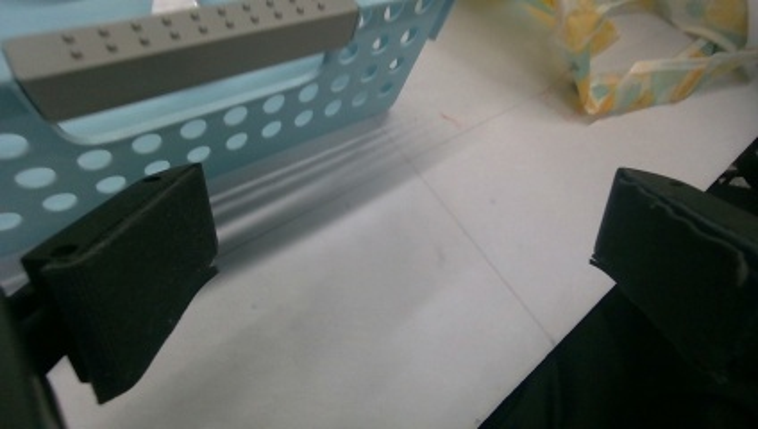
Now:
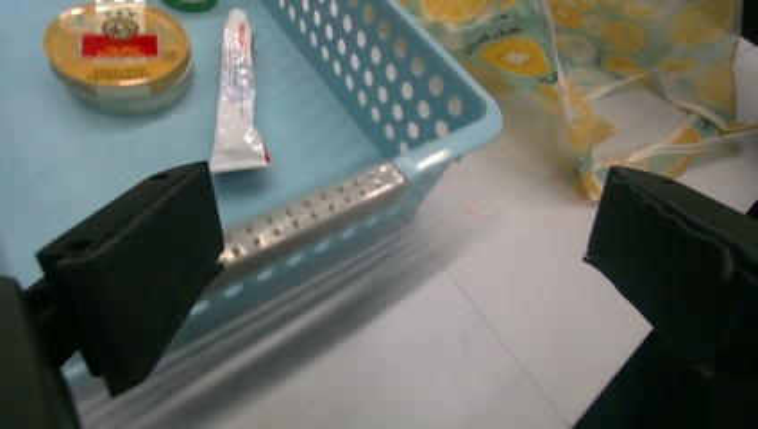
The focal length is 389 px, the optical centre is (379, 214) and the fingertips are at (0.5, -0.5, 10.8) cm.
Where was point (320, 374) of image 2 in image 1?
[266, 276]
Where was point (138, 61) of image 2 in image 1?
out of view
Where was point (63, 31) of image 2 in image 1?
out of view
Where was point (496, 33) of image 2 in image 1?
out of view
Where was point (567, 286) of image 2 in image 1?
[557, 201]
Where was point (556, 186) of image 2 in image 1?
[549, 100]
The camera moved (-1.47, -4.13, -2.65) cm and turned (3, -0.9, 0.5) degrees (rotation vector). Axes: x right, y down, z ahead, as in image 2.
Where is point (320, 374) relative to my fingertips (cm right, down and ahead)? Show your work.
Same point in image 1: (266, 276)
Lens distortion: small
With the camera's turn undone = (266, 276) rotated by (-3, 0.9, -0.5) degrees = (272, 298)
Shift in y = 298 - 374 = -76 px
Pixels from centre = 298 - 214 = 84 px
Depth = (focal length · move down - pixels from centre · move ahead) / shift = (389 · (-4.13) - 84 · (-2.65)) / (-76) = (-1606.57 - (-222.6)) / (-76) = -1383.97 / (-76) = 18.2 cm
Right of the camera = (x - centre x) · depth / focal length = (320 - 379) · 18.2 / 389 = -2.8 cm
Down from the camera = (y - centre y) · depth / focal length = (374 - 214) · 18.2 / 389 = 7.5 cm
Offset = (right, down, depth) - fingertips = (-2.8, 7.5, 18.2) - (0.5, -0.5, 10.8) = (-3.3, 8.0, 7.4) cm
Between the fingers? no
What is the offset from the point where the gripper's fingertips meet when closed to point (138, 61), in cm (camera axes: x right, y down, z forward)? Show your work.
Same point in image 1: out of view, so can't triangulate
Depth by eye ≈ 21.2 cm
Right of the camera ≈ -13.3 cm
Down from the camera ≈ -8.4 cm
Offset = (right, down, depth) - fingertips = (-13.3, -8.4, 21.2) - (0.5, -0.5, 10.8) = (-13.8, -7.9, 10.4) cm
Between the fingers? no
